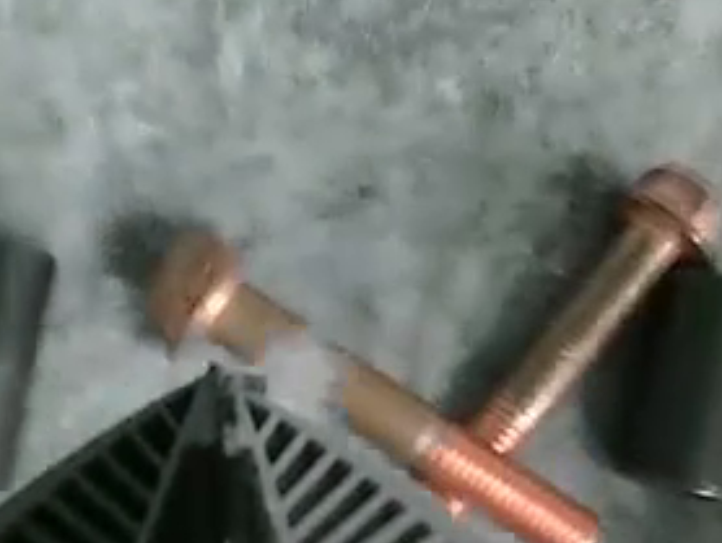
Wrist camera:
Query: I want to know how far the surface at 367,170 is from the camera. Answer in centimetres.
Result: Estimated at 18.8 centimetres.
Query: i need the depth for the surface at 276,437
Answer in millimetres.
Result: I'd say 121 millimetres.
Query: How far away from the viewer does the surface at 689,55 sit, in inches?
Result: Around 8.2 inches.
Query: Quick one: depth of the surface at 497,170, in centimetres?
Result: That's 19.5 centimetres.
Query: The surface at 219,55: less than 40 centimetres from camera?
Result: Yes
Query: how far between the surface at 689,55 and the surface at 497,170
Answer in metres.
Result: Estimated: 0.043 metres.
